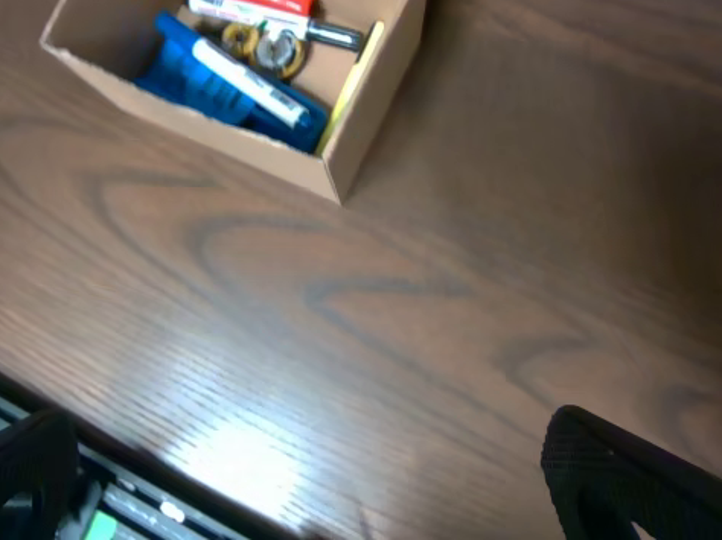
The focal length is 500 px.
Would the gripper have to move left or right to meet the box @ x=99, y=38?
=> Left.
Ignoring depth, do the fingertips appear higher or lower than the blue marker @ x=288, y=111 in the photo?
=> In the photo, the fingertips appear lower than the blue marker @ x=288, y=111.
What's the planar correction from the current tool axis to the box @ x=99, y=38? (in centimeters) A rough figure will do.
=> In the tool frame, pointing the fingers straight at the box @ x=99, y=38 calls for a shift of 14 cm to the left and 7 cm up.
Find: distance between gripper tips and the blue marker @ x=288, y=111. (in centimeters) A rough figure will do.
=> The fingertips are 26 cm from the blue marker @ x=288, y=111.
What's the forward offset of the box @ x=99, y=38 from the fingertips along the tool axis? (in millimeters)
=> 290 mm from the fingertips.
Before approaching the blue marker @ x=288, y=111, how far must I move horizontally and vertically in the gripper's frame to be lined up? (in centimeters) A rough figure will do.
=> The alignment correction needed for the blue marker @ x=288, y=111 in the end effector's frame is 1 cm to the left and 3 cm up.
